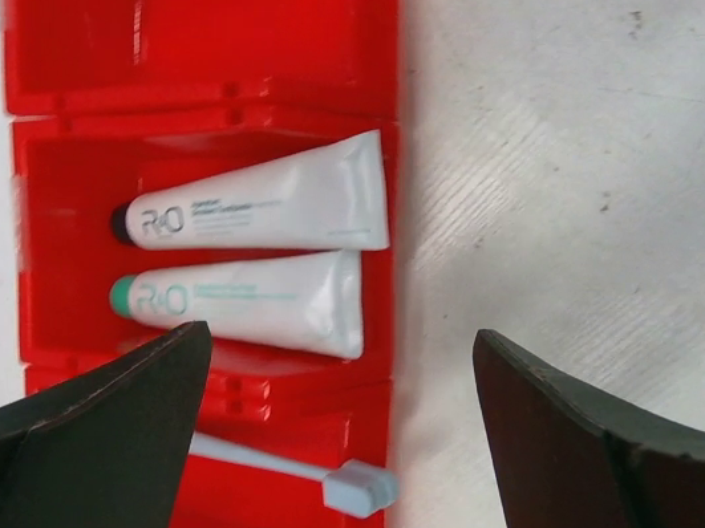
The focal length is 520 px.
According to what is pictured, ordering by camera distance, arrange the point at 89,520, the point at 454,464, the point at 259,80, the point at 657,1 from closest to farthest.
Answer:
the point at 89,520 → the point at 259,80 → the point at 657,1 → the point at 454,464

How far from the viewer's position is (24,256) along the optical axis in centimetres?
25.0

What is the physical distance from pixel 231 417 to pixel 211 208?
9.9 centimetres

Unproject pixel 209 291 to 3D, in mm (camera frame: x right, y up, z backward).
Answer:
(-72, -14, -263)

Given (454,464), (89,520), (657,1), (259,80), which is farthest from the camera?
(454,464)

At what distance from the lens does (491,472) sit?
26.7 centimetres

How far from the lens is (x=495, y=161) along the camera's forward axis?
0.836 ft

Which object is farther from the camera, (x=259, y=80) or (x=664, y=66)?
(x=664, y=66)

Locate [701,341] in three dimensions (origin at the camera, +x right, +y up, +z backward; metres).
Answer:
(0.158, -0.035, -0.232)

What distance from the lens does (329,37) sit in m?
0.272

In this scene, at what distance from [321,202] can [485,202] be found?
8.4cm

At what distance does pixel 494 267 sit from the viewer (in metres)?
0.259

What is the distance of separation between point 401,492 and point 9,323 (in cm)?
29.6

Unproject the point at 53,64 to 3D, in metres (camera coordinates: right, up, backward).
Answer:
(-0.147, 0.098, -0.257)

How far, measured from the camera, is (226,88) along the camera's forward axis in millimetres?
210

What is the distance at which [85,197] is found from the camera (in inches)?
10.96

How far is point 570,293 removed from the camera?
0.815 ft

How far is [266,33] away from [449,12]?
0.321ft

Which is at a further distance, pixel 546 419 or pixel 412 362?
pixel 412 362

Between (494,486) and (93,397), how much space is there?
232mm

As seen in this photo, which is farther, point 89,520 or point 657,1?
point 657,1

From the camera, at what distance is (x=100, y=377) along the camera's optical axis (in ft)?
0.333

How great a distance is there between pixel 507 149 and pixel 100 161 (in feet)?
0.693
